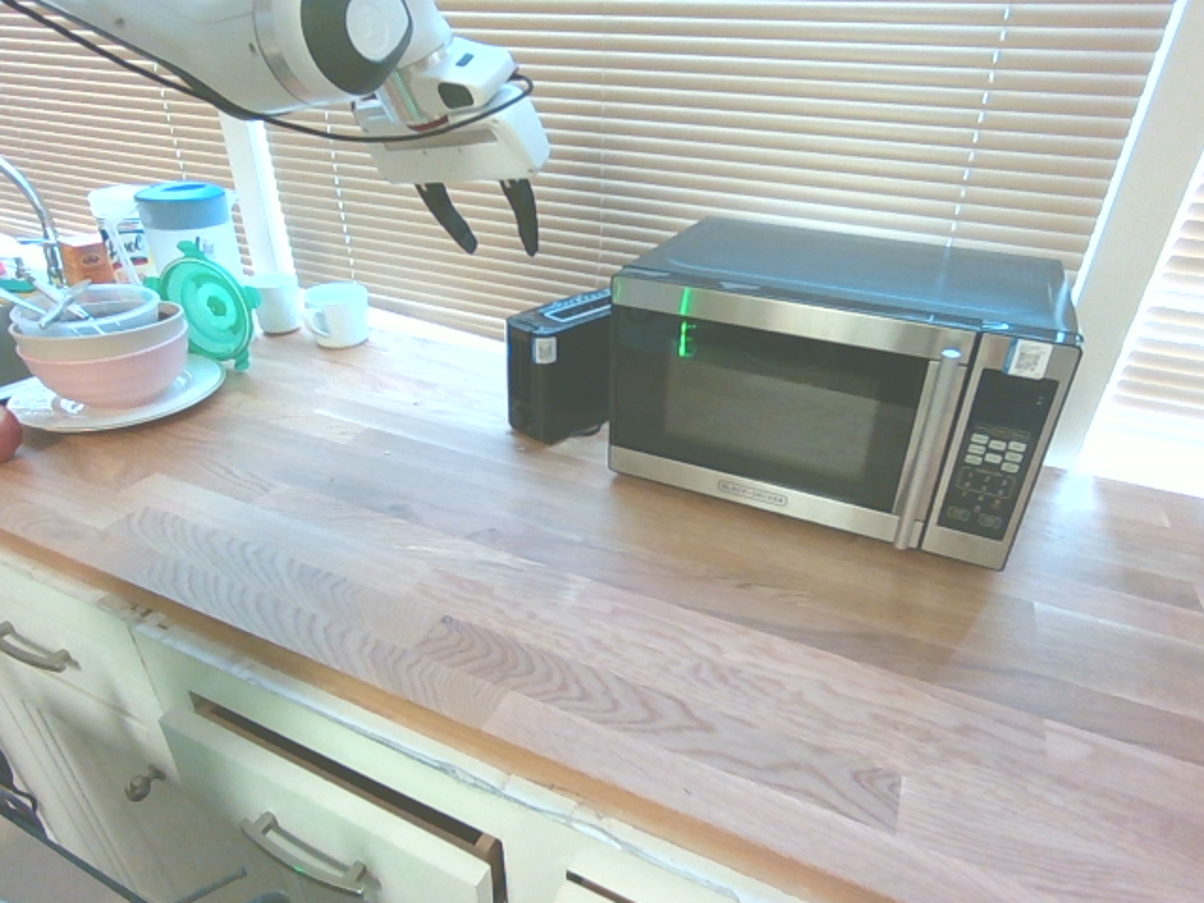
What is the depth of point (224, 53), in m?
0.568
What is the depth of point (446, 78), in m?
0.636
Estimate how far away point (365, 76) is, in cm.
56.3
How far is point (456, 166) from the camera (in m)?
0.726
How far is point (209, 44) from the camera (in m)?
0.568
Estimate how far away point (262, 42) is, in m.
0.547
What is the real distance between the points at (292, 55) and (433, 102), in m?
0.135
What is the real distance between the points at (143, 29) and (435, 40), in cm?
21.8
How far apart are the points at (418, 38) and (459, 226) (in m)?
0.213
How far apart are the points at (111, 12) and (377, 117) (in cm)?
24.4
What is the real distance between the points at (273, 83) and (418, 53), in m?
0.125
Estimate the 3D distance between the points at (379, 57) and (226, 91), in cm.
13.5
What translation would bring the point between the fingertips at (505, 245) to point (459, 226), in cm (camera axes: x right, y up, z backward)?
-4.8, 1.8, 0.8
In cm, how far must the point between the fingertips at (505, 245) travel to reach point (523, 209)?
7.8
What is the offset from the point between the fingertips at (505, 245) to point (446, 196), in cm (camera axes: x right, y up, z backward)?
-5.8, 4.3, 3.2
